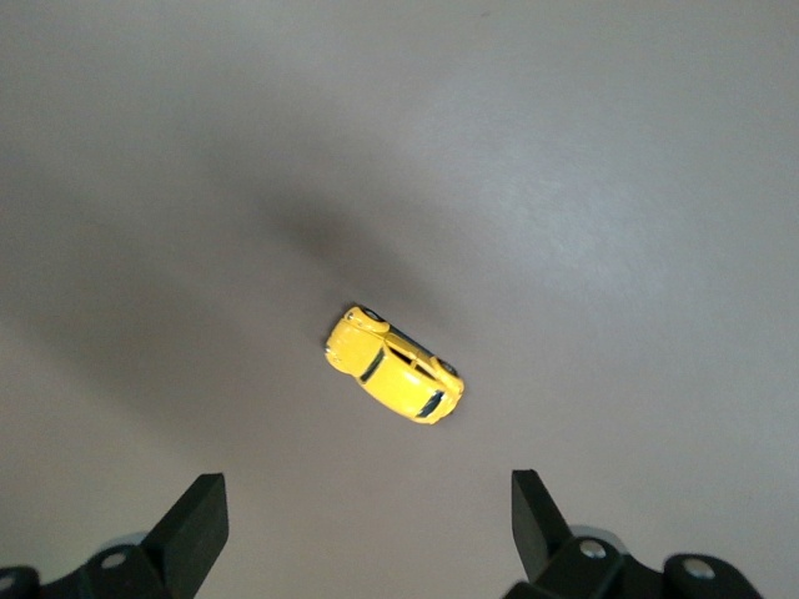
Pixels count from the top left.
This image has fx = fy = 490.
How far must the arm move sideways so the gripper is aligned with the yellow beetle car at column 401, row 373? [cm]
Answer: Looks like 1.2 centimetres right.
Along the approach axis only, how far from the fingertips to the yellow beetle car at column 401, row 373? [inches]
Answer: About 6.5 inches along the axis.
